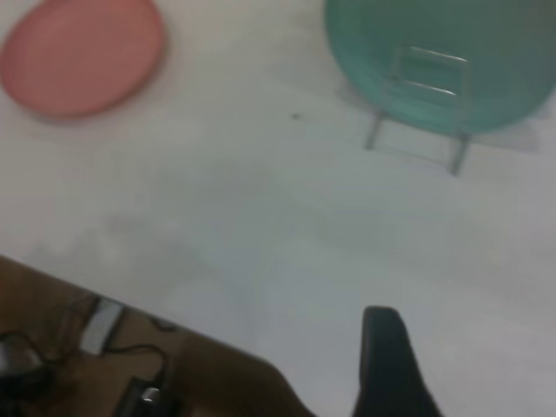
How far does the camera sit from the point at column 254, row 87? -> 58.5 cm
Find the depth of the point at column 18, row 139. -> 60.3 cm
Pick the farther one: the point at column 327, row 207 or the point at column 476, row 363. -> the point at column 327, row 207
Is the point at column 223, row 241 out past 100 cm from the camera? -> no
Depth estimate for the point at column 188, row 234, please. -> 51.2 cm
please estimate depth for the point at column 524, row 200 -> 47.3 cm
